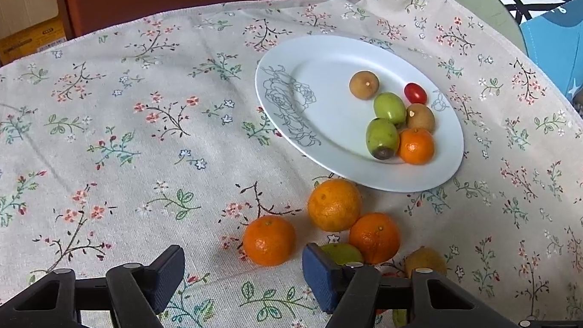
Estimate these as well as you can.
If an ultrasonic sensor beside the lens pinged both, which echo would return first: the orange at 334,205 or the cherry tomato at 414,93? the orange
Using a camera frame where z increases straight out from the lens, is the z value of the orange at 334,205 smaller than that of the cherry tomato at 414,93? yes
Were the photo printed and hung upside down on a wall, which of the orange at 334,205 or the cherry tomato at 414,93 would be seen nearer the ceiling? the orange
